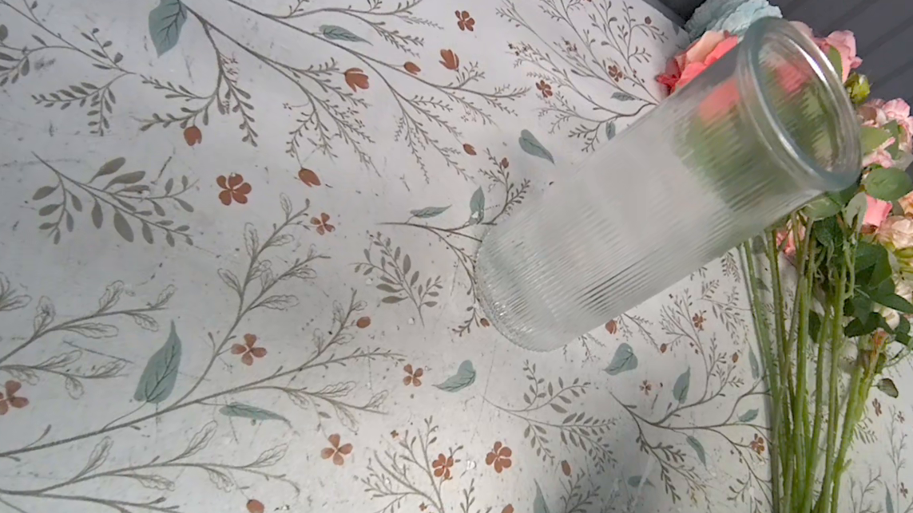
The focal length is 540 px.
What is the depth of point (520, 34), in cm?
42.2
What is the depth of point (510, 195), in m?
0.373
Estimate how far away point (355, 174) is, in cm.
31.5
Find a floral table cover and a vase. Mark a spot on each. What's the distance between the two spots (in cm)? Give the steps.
Floral table cover: pixel (167, 94), depth ≈ 27.2 cm
Vase: pixel (748, 144), depth ≈ 19.5 cm
Difference in the image plane ≈ 26.6 cm
Depth difference = 27.2 - 19.5 = 7.7 cm
Straight-line distance = sqrt(difference in the image plane^2 + depth difference^2) = sqrt(26.6^2 + 7.7^2) = 27.7 cm
